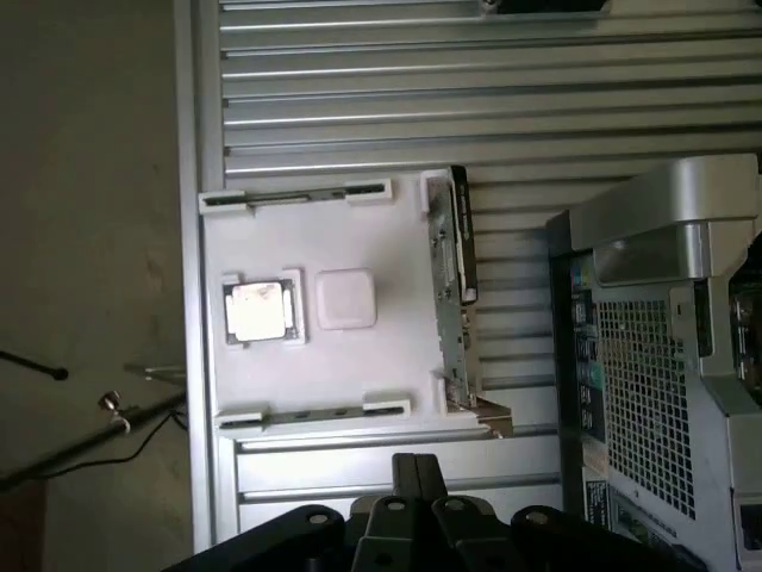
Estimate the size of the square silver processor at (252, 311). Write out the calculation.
Real span ≈ 5.1 cm
Opposite edges: (226, 314), (293, 308)
Span in the image = sqrt((293 - 226)^2 + (314 - 308)^2) = 67 px
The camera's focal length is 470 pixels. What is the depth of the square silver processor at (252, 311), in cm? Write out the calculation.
Distance = focal length * real span / span in the image = 470 * 5.1 / 67 = 35.8 cm
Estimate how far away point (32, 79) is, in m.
1.276
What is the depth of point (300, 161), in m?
0.380
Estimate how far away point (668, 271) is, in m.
0.234
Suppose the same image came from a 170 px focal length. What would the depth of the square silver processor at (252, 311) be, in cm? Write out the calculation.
Distance = focal length * real span / span in the image = 170 * 5.1 / 67 = 12.9 cm
